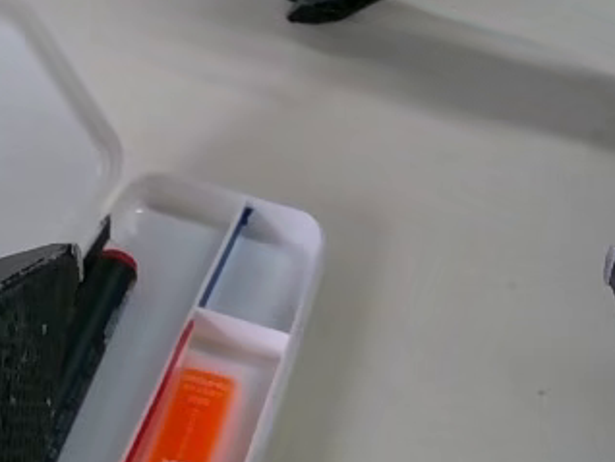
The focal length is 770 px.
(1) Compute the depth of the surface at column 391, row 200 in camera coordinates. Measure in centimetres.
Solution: around 35.3 centimetres
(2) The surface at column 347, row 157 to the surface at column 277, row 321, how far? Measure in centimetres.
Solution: around 10.9 centimetres
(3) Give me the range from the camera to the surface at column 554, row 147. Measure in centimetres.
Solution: around 40.1 centimetres
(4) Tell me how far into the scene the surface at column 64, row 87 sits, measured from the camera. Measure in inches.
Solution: around 11.4 inches
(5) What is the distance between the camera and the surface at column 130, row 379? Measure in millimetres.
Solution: around 262 millimetres
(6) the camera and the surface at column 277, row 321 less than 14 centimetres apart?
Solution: no
